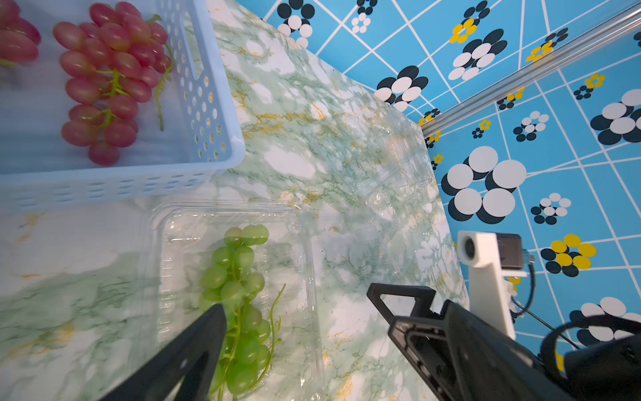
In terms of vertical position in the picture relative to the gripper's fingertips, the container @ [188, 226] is further up.
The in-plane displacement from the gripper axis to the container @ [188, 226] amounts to 5.5 in to the left and 1.6 in down.
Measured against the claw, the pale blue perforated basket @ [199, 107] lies left.
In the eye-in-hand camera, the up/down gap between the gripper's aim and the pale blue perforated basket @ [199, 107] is 2.2 in up.
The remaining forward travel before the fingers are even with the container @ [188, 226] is 4.6 in.
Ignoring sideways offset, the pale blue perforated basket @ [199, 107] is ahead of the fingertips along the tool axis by 6.3 in.
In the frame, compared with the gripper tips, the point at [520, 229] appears higher.
